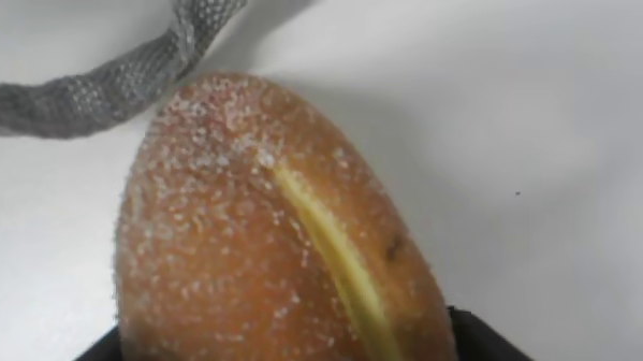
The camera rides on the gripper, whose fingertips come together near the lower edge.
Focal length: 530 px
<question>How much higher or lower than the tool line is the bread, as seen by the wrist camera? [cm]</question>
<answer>2.9 centimetres up.</answer>
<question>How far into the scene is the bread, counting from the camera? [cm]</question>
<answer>8.5 centimetres.</answer>
